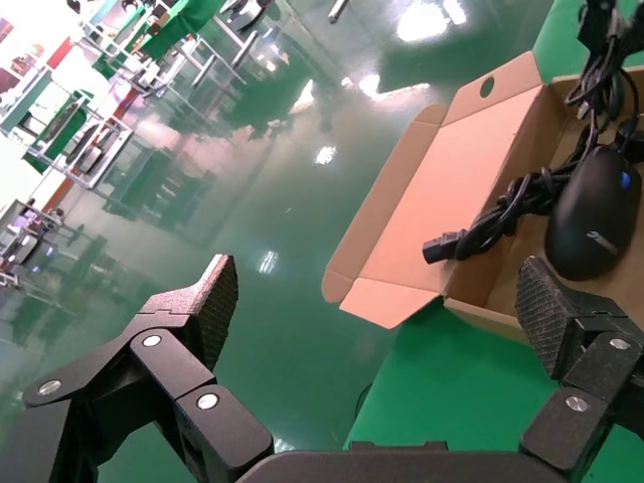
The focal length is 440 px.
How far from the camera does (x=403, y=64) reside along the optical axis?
234.5cm

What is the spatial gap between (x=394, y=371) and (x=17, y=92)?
19.699 ft

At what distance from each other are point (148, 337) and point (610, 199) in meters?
0.32

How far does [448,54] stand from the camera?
2111mm

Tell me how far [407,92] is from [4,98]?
16.019 ft

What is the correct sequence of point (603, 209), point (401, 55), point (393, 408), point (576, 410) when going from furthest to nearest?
point (401, 55) → point (393, 408) → point (603, 209) → point (576, 410)

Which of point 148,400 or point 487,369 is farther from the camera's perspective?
point 487,369

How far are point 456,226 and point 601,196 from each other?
0.496 feet

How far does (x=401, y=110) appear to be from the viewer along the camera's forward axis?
2134 millimetres

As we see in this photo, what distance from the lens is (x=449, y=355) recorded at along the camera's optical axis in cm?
41.4

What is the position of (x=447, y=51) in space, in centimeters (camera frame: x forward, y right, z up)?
(212.5, 61.8, 93.5)

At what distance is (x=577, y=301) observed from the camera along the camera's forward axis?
12.1 cm

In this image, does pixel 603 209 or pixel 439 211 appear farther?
pixel 439 211

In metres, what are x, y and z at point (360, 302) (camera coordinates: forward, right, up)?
(0.519, 0.047, -0.073)

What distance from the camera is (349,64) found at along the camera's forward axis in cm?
278.2

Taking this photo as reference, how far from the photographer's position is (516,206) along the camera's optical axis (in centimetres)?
38.7

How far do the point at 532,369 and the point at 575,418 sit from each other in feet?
1.03

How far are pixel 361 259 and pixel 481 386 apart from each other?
24.9 cm

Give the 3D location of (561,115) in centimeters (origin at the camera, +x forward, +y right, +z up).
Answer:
(44.4, 25.2, 13.3)

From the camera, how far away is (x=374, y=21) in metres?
2.86

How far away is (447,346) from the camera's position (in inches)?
16.52

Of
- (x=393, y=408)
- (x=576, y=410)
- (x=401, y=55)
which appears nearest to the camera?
(x=576, y=410)

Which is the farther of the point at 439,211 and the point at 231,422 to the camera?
the point at 439,211
